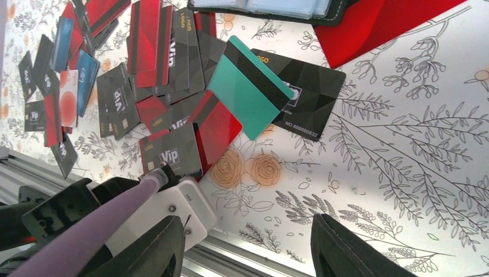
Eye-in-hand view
Q1. In image coordinates, is the end effector's position right of the red credit card at column 146, row 53? (Y/N)
A1. Y

Q2. To move the red credit card at column 146, row 53 onto the spot where the glossy red card at column 218, row 127 is, which way and how far in camera left/right, up/down and forward/back? Use metres. Count right and up and forward as positive.
A2. [+0.088, -0.088, -0.052]

Q3. When the red credit card at column 146, row 53 is moved over to the card holder at column 316, row 21, does it end up farther from the camera or closer to it?
A3. closer

Q4. If the robot's other arm moved the card holder at column 316, row 21 into line with this gripper, toward which side of the image would it move it?
A4. left

Q5. Starting at the card holder at column 316, row 21 in the picture, would you move down or up to reach the glossy red card at column 218, row 127?
A5. down

